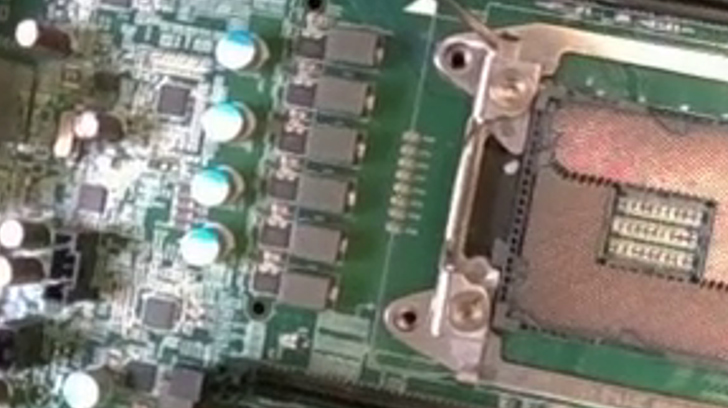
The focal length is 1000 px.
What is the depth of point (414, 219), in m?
0.212
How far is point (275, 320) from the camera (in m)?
0.217
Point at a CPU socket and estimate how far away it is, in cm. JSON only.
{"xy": [643, 229], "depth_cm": 20.8}
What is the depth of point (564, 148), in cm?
20.8
